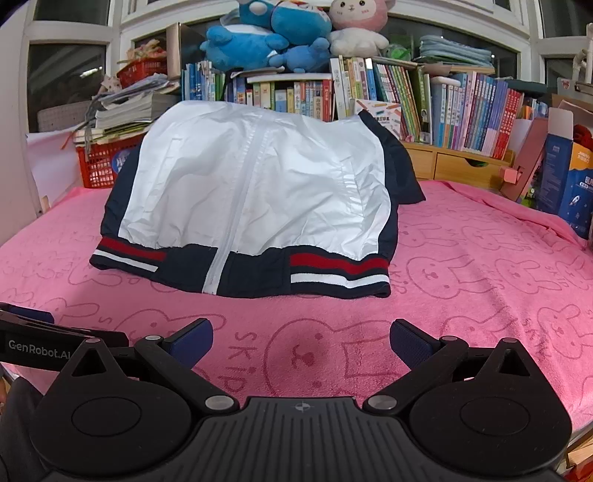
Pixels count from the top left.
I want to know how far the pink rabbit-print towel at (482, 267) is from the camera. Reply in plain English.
From the lens, the pink rabbit-print towel at (482, 267) is about 282 millimeters away.
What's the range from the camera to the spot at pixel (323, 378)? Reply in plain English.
In this image, the depth of the spot at pixel (323, 378) is roughly 168 millimeters.
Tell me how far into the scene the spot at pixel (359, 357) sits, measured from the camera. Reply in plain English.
The picture puts the spot at pixel (359, 357) at a depth of 183 millimeters.
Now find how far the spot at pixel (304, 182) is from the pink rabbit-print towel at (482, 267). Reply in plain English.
The Euclidean distance from the pink rabbit-print towel at (482, 267) to the spot at pixel (304, 182) measures 241 millimeters.
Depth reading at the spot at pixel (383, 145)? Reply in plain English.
Seen from the camera, the spot at pixel (383, 145) lies at a depth of 361 millimeters.
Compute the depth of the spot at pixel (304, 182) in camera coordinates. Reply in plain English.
The spot at pixel (304, 182) is at a depth of 336 millimeters.
